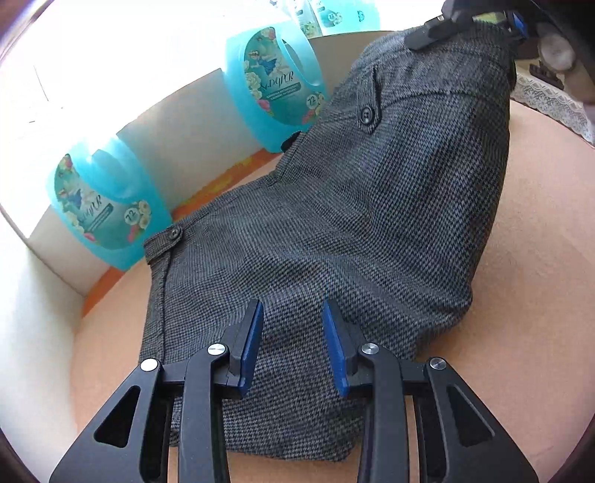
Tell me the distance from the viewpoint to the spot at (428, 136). I'd say 0.107 m.
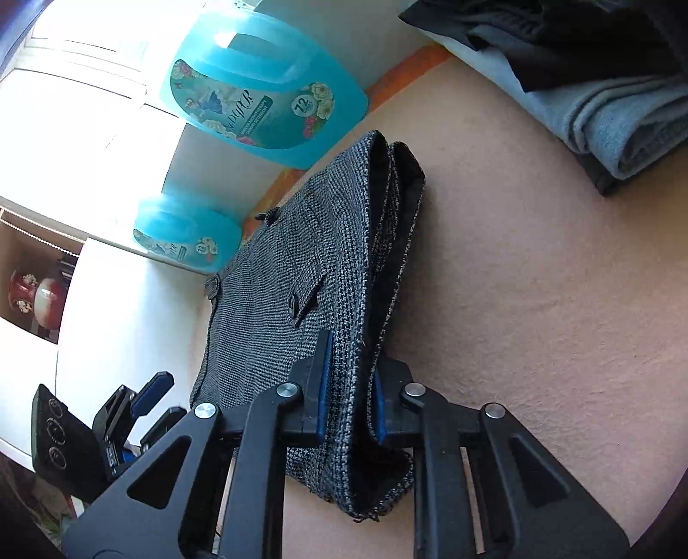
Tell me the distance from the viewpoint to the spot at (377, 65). I'd say 0.253 m.
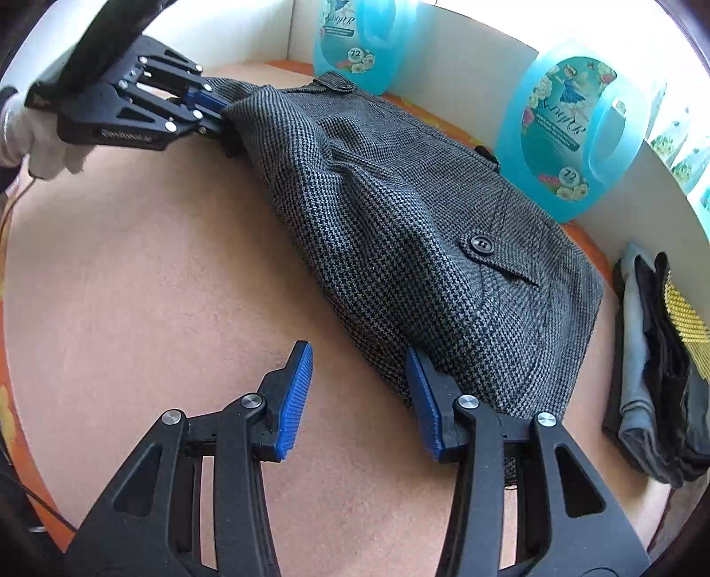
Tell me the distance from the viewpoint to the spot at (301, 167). I'd say 0.134 m.
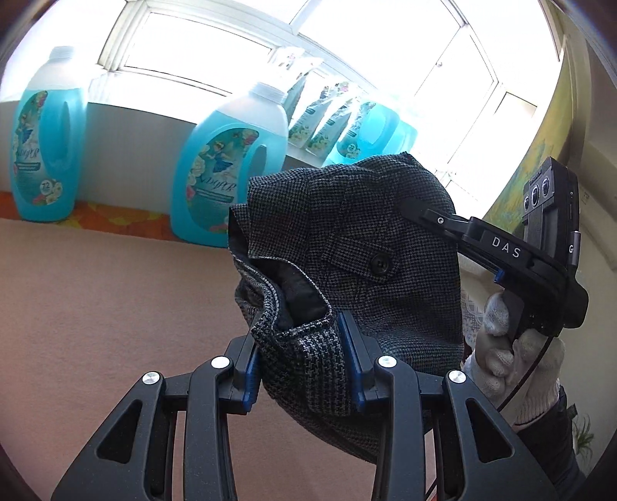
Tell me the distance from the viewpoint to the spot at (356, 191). I'd say 0.156 m.
